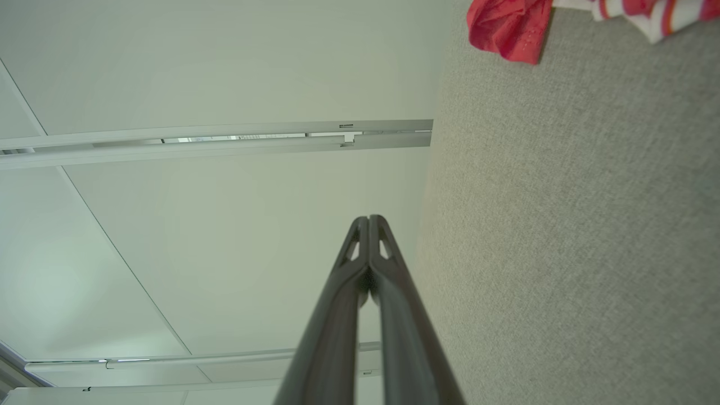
Calculate the distance from pixel (x=573, y=130) to pixel (x=514, y=57).
A: 9.7 centimetres B: 6.6 centimetres
B
Say how far pixel (x=189, y=287) is from pixel (x=477, y=199).
A: 51.9 centimetres B: 90.5 centimetres
B
For pixel (x=114, y=123) and pixel (x=189, y=287), which is farther from the camera?
A: pixel (x=189, y=287) B: pixel (x=114, y=123)
A
